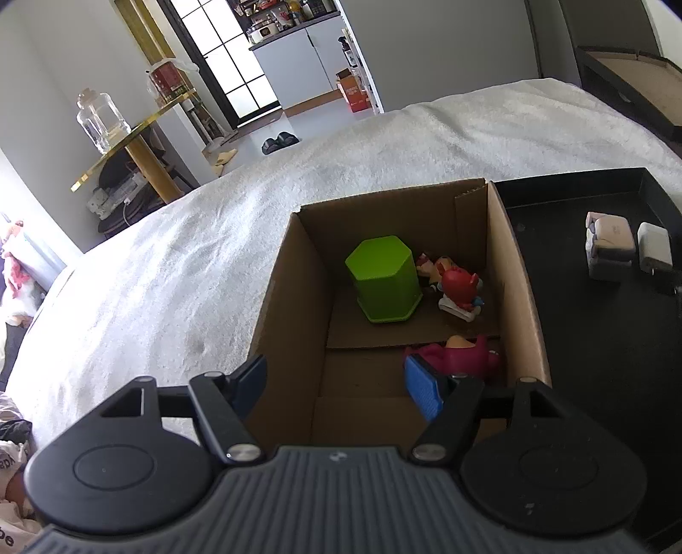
camera to the spot at pixel (x=585, y=341) distance pls
Use centimeters. A rough figure will do.
17 centimetres.
Distance from camera to the spot at pixel (x=105, y=145): does it exceed 50 centimetres? Answer yes or no.
Yes.
Distance of the spot at pixel (x=325, y=105) from the lens (centimeters)? A rough figure will do.
220 centimetres.
For the spot at pixel (x=171, y=97) and the spot at pixel (x=183, y=205), how much farther from the camera is the first (centimeters)? A rough figure will do.
11 centimetres.
camera distance: the spot at pixel (x=266, y=267) less than the spot at pixel (x=403, y=30)? Answer yes or no.
Yes.
